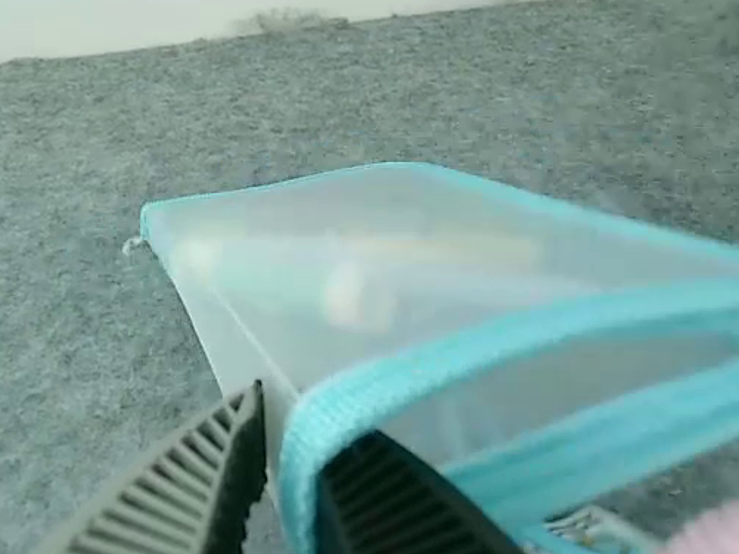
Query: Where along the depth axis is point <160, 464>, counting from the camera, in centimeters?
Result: About 9.8 centimeters.
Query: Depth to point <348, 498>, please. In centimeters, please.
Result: It's roughly 9.4 centimeters from the lens.
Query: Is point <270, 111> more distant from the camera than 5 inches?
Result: Yes
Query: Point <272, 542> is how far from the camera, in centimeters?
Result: About 18.7 centimeters.
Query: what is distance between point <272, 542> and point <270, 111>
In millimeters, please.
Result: Around 204 millimeters.
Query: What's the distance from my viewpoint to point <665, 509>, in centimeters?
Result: Approximately 19.5 centimeters.
